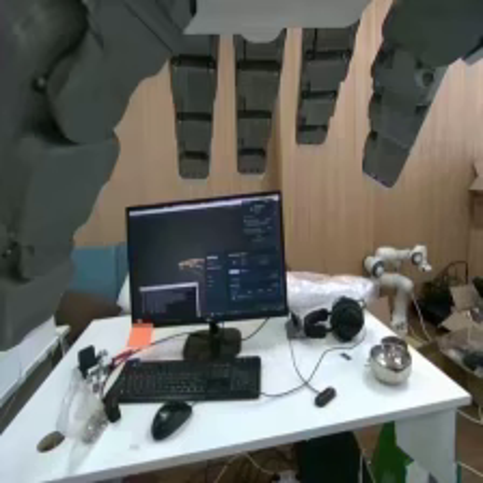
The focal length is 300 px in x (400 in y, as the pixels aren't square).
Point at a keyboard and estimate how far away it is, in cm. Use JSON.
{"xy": [236, 380], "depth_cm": 85.4}
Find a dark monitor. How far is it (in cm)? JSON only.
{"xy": [214, 259], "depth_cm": 102.2}
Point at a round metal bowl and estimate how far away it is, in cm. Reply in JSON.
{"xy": [391, 365], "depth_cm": 80.6}
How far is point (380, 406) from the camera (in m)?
0.740
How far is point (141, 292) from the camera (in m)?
1.025
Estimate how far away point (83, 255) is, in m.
2.462
